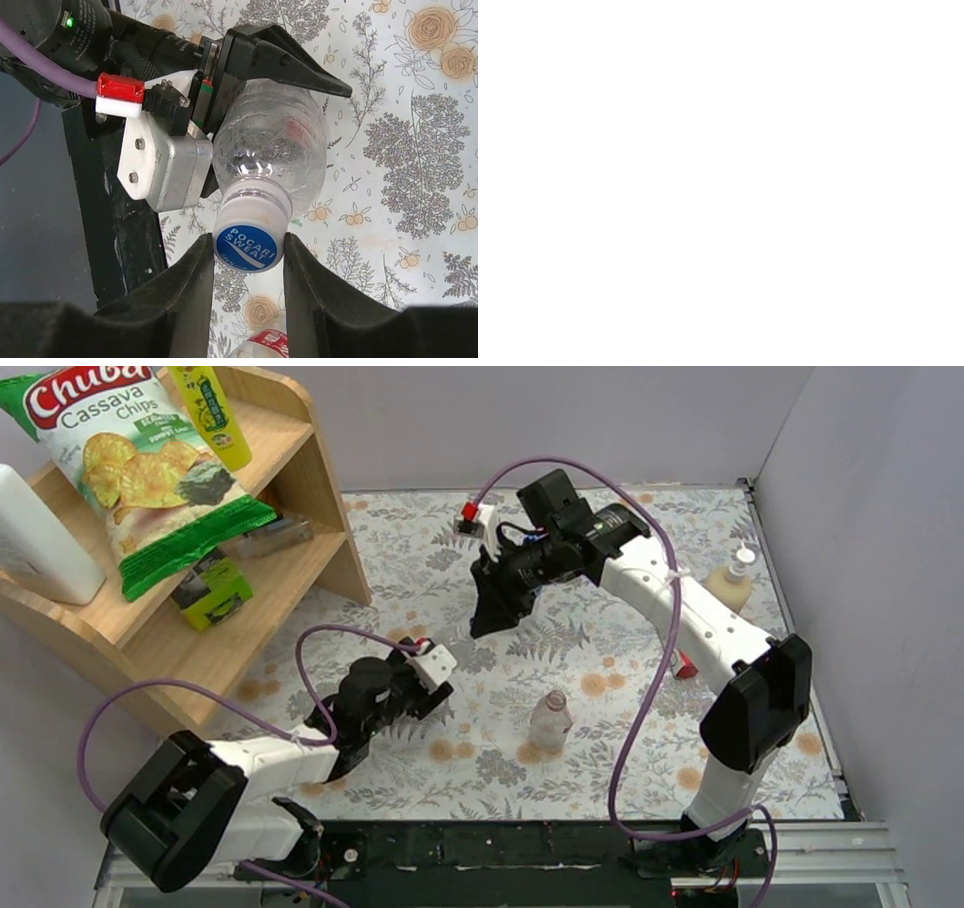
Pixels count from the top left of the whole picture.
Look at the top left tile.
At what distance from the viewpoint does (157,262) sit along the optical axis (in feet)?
1.45

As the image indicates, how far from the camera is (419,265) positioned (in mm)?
316

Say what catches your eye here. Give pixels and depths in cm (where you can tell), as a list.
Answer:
- clear bottle (271, 142)
- blue cap (250, 250): 13.6 cm

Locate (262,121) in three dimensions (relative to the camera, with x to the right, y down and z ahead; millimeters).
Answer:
(12, -29, 183)

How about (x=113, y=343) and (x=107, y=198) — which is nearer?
(x=113, y=343)

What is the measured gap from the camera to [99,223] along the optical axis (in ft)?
1.58

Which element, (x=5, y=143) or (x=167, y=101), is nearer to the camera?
(x=167, y=101)

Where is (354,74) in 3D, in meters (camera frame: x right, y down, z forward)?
(0.113, -0.103, 0.351)

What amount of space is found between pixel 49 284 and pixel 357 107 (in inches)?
18.93

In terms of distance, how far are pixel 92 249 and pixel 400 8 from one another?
45.8 centimetres

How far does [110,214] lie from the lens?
474 mm

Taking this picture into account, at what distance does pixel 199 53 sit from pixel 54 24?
74mm

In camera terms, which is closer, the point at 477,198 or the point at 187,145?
the point at 187,145

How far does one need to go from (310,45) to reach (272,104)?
8.11 inches

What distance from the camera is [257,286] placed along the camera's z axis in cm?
38.1

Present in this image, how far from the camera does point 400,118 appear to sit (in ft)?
1.08

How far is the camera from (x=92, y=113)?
489mm

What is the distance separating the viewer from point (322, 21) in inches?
14.45
